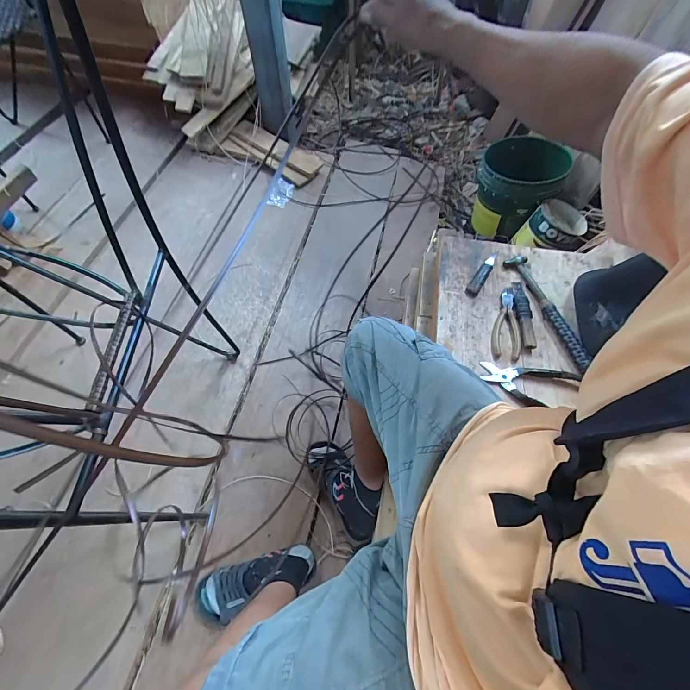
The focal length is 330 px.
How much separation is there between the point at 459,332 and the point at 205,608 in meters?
0.761

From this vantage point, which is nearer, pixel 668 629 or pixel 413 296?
pixel 668 629

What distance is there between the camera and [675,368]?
20.3 cm

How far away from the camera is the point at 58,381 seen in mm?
905

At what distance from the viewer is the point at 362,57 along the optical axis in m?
2.154

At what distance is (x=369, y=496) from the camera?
684 millimetres

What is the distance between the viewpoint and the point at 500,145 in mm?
1290

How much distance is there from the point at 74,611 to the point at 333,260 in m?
1.115

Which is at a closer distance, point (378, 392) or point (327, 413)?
point (378, 392)

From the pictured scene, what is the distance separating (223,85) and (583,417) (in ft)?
5.265

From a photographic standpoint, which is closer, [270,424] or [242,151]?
[270,424]

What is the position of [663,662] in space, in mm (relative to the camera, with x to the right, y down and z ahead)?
(133, 133, 139)

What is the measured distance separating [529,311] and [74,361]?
116.0cm

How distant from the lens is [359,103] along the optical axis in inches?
84.20

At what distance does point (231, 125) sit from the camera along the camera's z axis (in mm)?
1315

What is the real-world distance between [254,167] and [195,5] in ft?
1.614

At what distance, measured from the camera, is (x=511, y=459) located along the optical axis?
0.290 m

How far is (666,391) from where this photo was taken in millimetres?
191

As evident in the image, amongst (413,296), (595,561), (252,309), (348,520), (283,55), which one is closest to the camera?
(595,561)

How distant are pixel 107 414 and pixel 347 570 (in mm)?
381

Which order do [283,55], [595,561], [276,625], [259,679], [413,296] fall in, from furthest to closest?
1. [283,55]
2. [413,296]
3. [276,625]
4. [259,679]
5. [595,561]

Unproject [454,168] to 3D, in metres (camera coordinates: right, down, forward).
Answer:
(0.579, -0.936, 1.766)

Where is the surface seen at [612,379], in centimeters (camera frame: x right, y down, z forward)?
(19.8, 2.5, 24.5)
